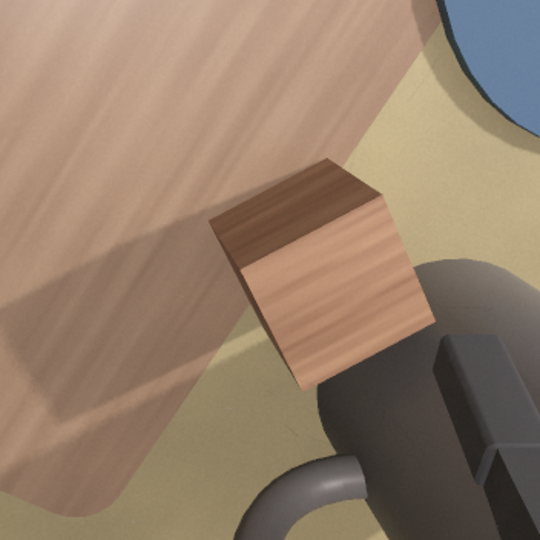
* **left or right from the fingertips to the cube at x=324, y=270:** right
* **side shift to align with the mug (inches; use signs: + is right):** 2
